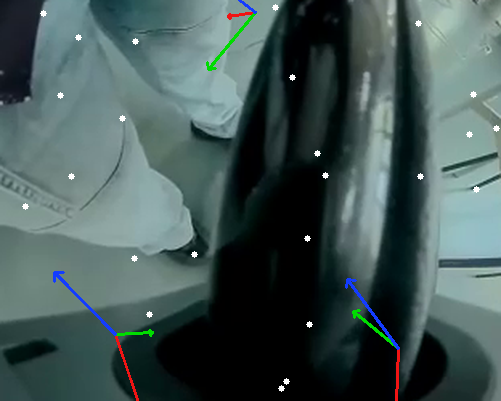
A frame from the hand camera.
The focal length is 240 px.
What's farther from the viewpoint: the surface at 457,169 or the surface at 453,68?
the surface at 453,68
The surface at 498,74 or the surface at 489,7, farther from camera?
the surface at 489,7
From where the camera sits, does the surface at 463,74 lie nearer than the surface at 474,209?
no
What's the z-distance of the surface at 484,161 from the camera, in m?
0.80 m
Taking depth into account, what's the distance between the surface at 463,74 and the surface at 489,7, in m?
3.82 m
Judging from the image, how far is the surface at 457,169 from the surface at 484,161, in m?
0.16 m
